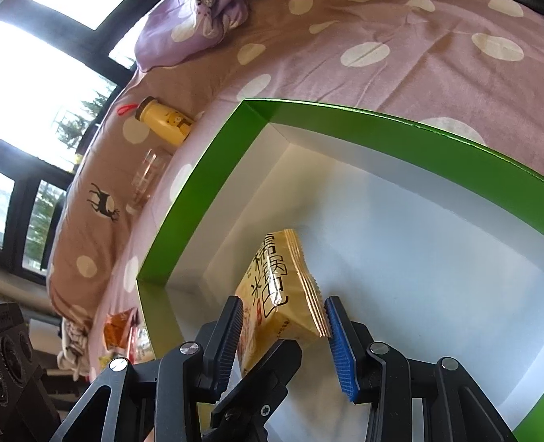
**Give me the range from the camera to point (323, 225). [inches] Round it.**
Approximately 8 in.

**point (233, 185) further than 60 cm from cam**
Nope.

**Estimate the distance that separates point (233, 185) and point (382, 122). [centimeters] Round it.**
Straight line: 17 cm.

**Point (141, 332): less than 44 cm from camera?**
Yep.

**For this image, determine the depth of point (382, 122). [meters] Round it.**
That's 0.10 m.

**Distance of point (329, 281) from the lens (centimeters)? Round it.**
I'd say 17 cm.

